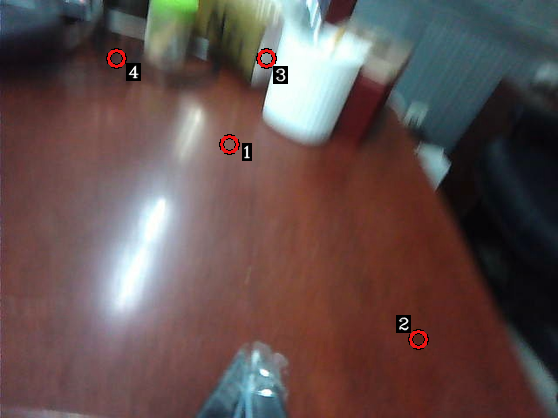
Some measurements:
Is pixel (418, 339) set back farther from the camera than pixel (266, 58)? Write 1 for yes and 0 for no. 0
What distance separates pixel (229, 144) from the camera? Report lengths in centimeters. Approximately 37.1 centimetres.
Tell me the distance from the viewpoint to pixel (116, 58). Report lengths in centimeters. Approximately 42.7 centimetres.
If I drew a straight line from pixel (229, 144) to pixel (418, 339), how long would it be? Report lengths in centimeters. Approximately 23.0 centimetres.
